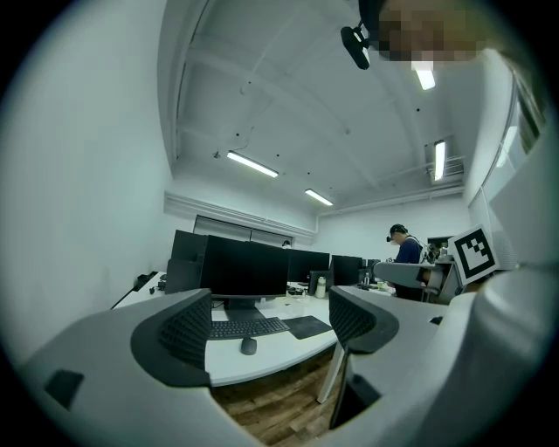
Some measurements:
Input: If you measured straight from the spot at (331,181) to the spot at (352,202) with a ruler, what would you get?
(a) 2.04 m (b) 3.37 m (c) 1.24 m (d) 5.57 m
Output: c
Input: If you measured straight from the spot at (349,272) to the spot at (237,306) with a ruler, what would you get?
(a) 0.60 m (b) 4.38 m (c) 1.17 m (d) 2.26 m
Output: c
Input: If you measured straight from the spot at (174,191) to the spot at (282,184) with a ruler, what would you get?
(a) 1.45 m (b) 3.13 m
Output: b
Input: closest to cam between the spot at (279,137) and the spot at (352,202)?
(a) the spot at (352,202) (b) the spot at (279,137)
Output: b
Input: Depth estimate for the spot at (237,306), please.
(a) 1.68 m (b) 0.47 m (c) 0.71 m (d) 1.10 m
Output: c
Input: Which sits closer to the camera, the spot at (349,272) or the spot at (282,184), in this frame?
(a) the spot at (349,272) (b) the spot at (282,184)
Output: a
Input: The spot at (174,191) vs the spot at (331,181), which is nearer the lens?
(a) the spot at (331,181) (b) the spot at (174,191)
Output: b
